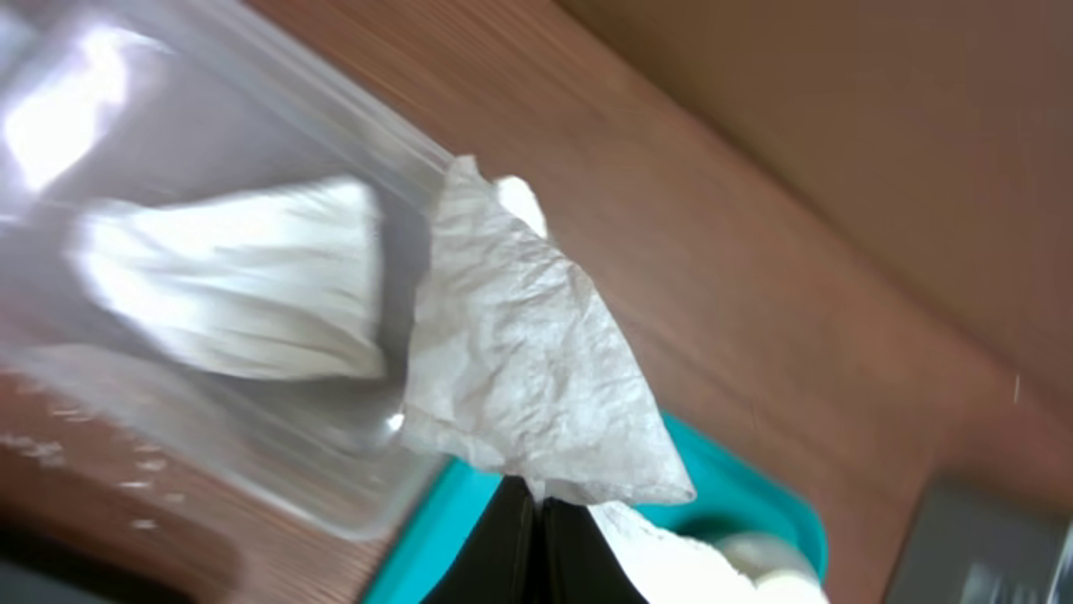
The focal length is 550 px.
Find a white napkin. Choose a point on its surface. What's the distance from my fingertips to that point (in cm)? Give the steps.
Where the fingertips would meet: at (533, 496), depth ≈ 9.5 cm
White napkin: at (237, 274), depth ≈ 30.8 cm
Forward = object depth - fingertip depth = 30.8 - 9.5 = 21.3 cm
Right of the fingertips ≈ -17.1 cm
Down from the fingertips ≈ -5.1 cm
Total distance = √(forward² + right² + down²) = √(21.3² + (-17.1)² + (-5.1)²) = 27.8 cm
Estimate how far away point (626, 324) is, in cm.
40.9
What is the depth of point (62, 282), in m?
0.32
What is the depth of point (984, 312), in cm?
44.4
